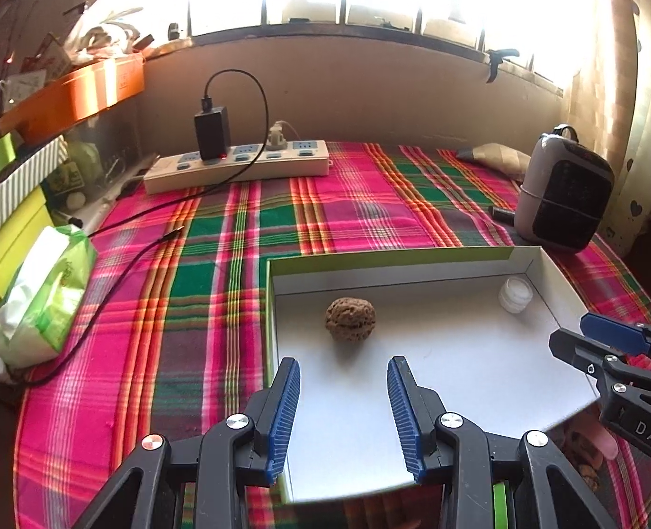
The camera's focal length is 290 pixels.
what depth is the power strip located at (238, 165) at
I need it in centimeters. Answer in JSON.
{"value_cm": 34.3}

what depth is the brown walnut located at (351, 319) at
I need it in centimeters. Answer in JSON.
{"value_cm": 16.8}

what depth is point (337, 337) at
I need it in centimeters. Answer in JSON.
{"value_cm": 17.2}

